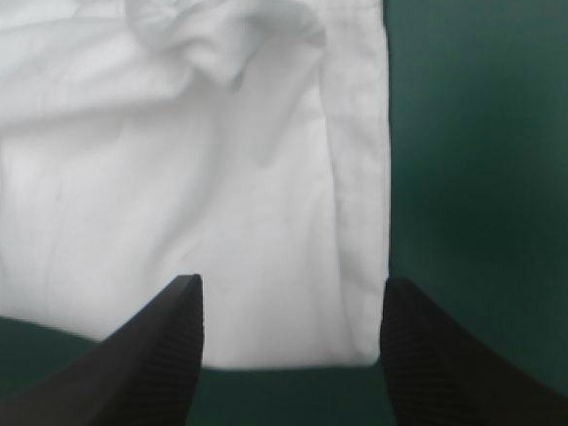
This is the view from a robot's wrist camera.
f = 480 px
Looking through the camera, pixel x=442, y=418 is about 8.3 cm away.
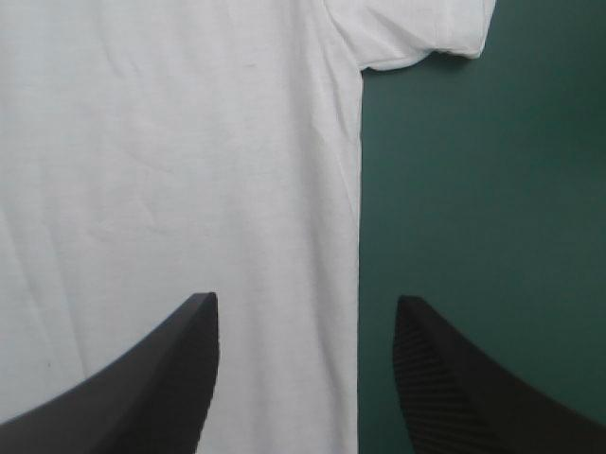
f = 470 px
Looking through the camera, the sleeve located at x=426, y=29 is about 23.7 cm away.
